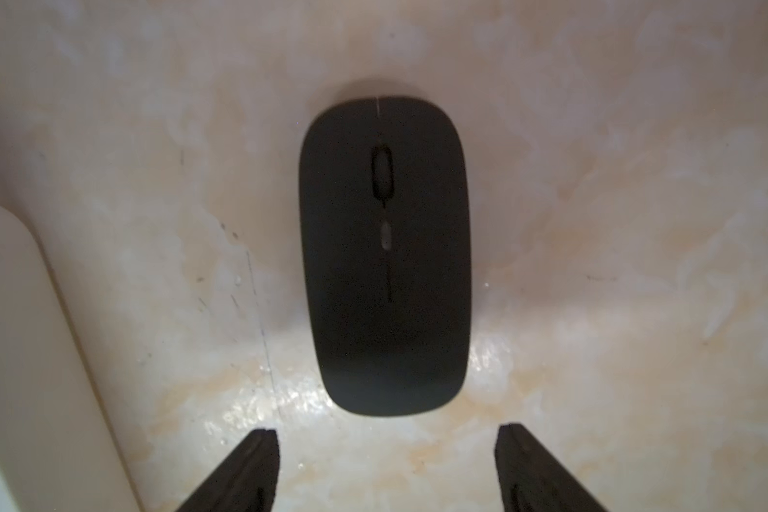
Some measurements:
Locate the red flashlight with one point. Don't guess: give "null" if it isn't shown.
null

